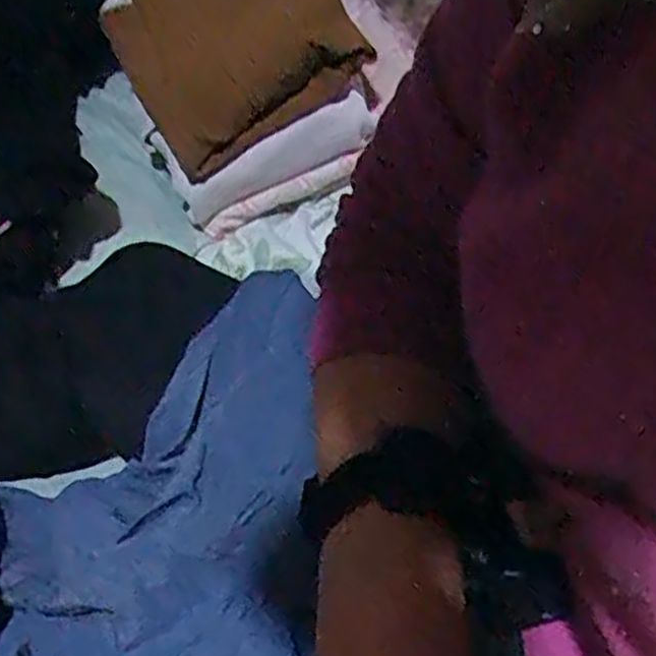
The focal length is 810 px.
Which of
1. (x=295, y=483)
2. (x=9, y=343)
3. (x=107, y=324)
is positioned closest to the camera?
(x=295, y=483)

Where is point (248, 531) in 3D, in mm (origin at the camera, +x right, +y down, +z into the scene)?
(-40, 103, 412)

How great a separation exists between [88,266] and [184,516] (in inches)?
11.52

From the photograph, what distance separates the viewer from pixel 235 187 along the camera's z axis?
2.135ft

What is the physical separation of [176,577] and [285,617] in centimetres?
6.5

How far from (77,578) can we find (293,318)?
17.8cm

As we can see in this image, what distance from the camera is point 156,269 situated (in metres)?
0.59

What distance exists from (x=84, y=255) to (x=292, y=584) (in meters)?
0.35

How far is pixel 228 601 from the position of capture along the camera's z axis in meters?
0.41

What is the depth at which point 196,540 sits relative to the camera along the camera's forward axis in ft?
1.36

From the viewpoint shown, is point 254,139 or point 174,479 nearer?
point 174,479

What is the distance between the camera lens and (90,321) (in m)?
0.57

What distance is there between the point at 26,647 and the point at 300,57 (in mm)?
442

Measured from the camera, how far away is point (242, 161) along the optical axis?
63.2 centimetres

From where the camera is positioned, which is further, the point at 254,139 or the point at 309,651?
the point at 254,139

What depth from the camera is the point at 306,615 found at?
0.39 meters

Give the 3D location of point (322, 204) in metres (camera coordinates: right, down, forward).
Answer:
(-0.004, -0.105, 0.687)

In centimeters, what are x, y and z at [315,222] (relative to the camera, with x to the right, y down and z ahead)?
(-1.0, -9.0, 68.2)

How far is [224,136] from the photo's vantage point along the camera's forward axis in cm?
63.7

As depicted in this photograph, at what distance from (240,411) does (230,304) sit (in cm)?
6.4

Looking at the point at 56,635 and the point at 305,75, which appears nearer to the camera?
the point at 56,635

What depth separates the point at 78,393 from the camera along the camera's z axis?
0.60m

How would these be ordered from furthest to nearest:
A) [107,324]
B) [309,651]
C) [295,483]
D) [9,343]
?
[9,343]
[107,324]
[295,483]
[309,651]
